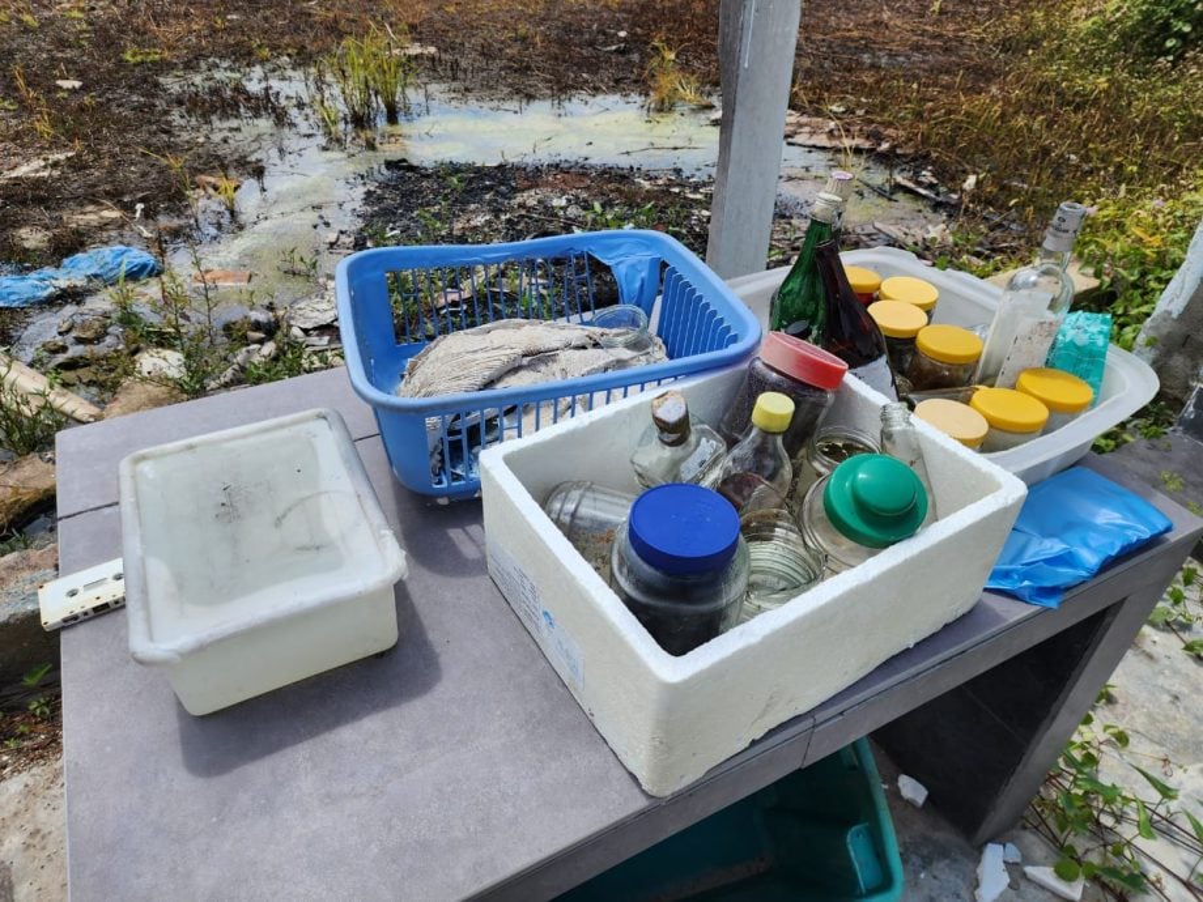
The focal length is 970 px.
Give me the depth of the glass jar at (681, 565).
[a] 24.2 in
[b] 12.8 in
[a] 24.2 in
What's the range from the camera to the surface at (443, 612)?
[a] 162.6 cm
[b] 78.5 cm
[b] 78.5 cm
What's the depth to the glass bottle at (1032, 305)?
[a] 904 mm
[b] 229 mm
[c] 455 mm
[a] 904 mm
